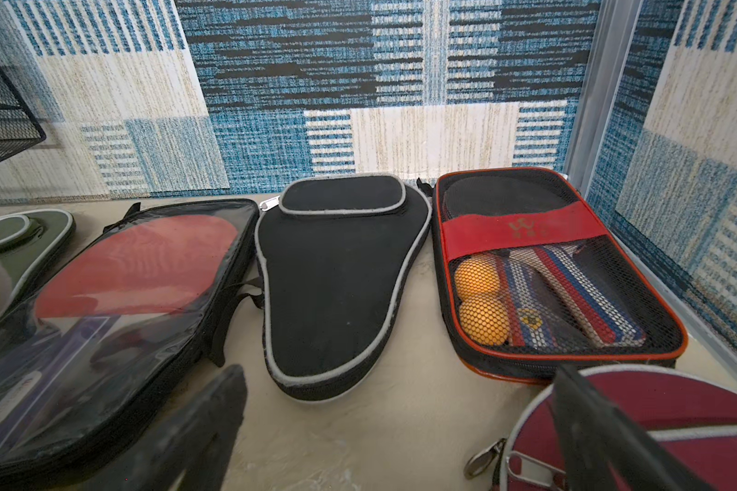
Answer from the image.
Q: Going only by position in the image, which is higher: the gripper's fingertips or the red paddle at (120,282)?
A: the red paddle at (120,282)
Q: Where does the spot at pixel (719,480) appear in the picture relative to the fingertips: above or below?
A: below
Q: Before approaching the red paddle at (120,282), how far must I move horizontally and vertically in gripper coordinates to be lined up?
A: left: 26.4 centimeters; down: 9.7 centimeters
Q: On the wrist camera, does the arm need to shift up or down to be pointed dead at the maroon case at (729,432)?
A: down
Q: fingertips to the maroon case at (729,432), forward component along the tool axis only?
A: 3.3 centimeters
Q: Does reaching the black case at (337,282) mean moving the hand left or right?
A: left
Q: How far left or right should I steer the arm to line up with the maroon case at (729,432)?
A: right: 16.6 centimeters
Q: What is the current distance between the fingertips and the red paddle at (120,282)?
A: 32.8 centimeters
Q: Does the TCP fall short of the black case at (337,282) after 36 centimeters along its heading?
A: nope
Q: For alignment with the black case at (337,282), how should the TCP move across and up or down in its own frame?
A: left: 5.7 centimeters; down: 8.6 centimeters
